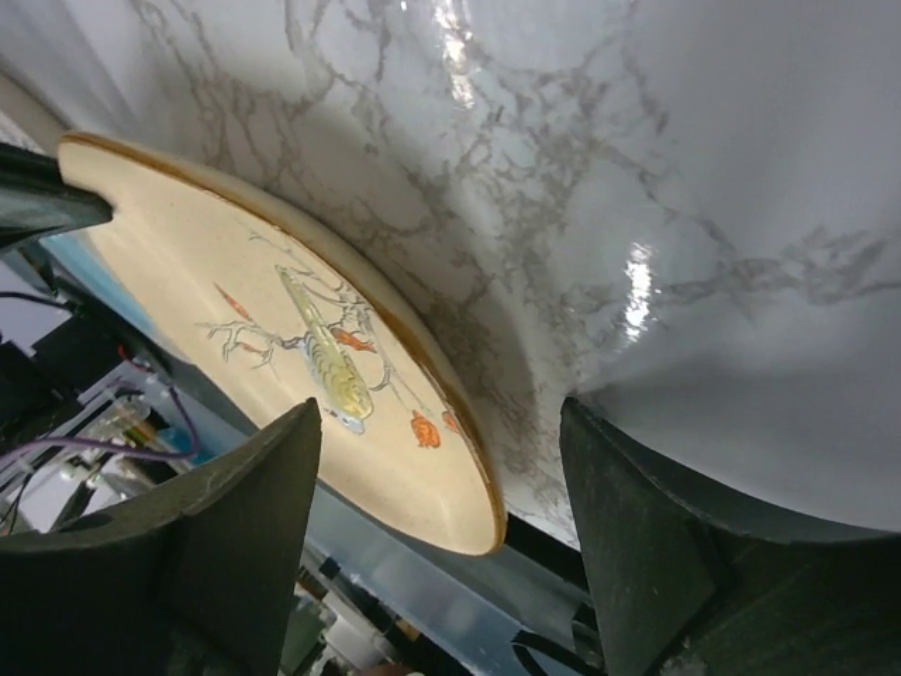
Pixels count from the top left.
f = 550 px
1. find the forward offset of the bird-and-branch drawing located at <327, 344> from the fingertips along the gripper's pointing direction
48 millimeters
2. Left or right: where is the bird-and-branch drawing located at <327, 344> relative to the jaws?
left
